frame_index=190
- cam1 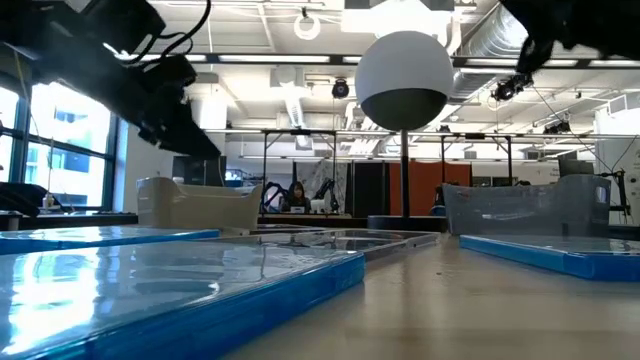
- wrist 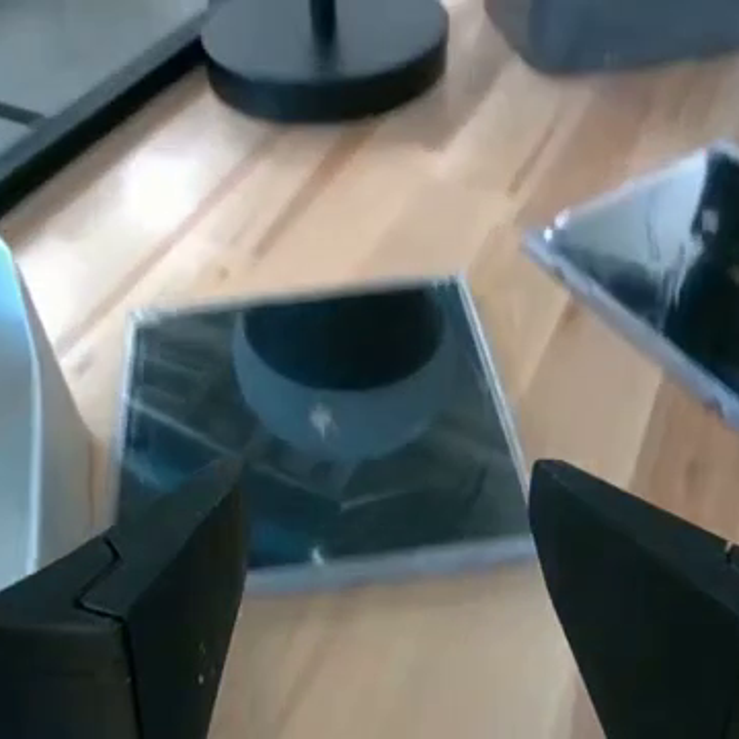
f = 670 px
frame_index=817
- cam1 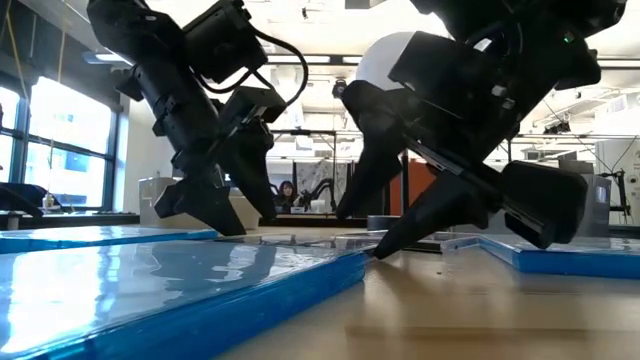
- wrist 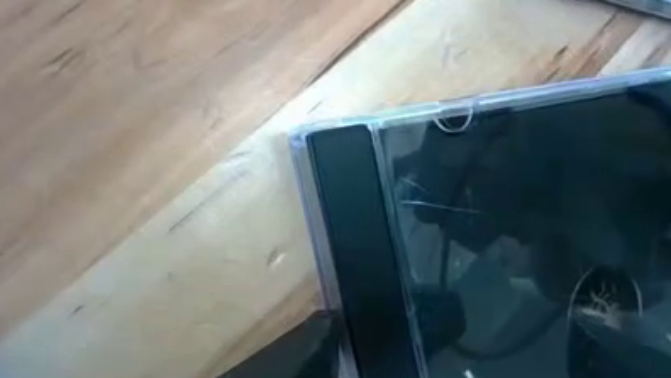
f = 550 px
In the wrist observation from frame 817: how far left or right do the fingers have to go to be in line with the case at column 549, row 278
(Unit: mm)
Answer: right by 24
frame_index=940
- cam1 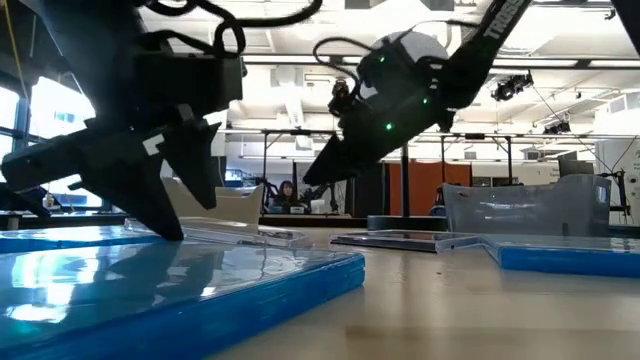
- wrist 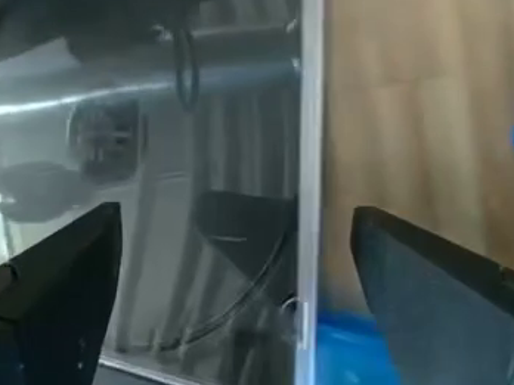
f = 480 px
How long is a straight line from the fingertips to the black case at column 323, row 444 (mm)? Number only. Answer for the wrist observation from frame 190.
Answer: 155
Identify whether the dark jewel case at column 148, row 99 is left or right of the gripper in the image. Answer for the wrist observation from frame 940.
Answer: left
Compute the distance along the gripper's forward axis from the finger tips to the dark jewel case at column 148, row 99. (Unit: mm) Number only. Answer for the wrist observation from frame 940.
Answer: 48
